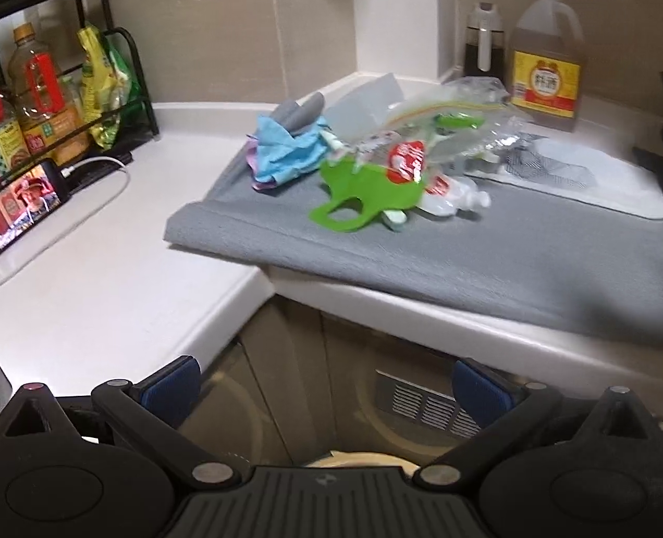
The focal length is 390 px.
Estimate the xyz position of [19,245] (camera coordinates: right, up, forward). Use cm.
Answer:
(-43.7, 3.2, 41.1)

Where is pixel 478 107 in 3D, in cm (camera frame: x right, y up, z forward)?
(15.2, 16.7, 35.4)

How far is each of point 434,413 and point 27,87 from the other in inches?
28.36

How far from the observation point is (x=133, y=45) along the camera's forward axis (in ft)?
1.65

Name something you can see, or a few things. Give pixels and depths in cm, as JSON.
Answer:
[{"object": "looped handle", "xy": [364, 198], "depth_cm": 35.2}, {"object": "lit screen", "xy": [25, 203], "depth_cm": 42.8}, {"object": "grey fabric mat", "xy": [497, 258], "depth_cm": 30.4}, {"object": "dark dispenser bottle", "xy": [484, 44], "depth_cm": 52.3}, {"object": "yellow label", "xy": [547, 65], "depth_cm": 49.8}]

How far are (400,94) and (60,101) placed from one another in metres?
0.50

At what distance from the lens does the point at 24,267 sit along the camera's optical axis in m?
0.37

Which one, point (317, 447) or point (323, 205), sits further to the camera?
point (317, 447)

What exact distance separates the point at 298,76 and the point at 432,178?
0.26m

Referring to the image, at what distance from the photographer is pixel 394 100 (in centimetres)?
42.6

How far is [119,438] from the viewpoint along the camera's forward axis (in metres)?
0.07

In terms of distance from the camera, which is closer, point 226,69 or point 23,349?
point 23,349

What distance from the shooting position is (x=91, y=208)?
46.0 centimetres

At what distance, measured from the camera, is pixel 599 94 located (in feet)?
1.83

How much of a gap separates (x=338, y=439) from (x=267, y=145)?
0.46m

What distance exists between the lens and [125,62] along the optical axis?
0.53 meters

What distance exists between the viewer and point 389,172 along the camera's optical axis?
34.4 cm

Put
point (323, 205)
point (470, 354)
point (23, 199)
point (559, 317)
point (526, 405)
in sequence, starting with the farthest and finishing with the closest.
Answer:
point (23, 199) → point (323, 205) → point (470, 354) → point (559, 317) → point (526, 405)
